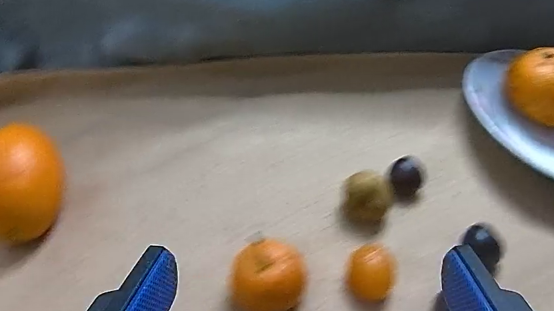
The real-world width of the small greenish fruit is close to 2.8 cm.
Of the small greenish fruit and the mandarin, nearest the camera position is the mandarin.
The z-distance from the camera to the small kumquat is 19.2 cm.
